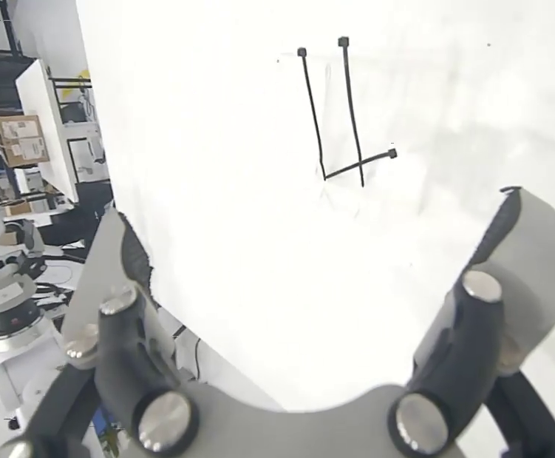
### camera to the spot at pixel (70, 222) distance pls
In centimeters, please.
260.9 centimeters

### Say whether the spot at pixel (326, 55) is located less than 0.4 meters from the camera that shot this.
yes

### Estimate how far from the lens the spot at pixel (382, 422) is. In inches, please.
2.5 inches

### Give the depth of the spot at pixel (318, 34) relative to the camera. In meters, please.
0.213 meters

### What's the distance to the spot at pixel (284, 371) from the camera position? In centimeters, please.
37.4 centimeters

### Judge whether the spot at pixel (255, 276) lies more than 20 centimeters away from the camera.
yes

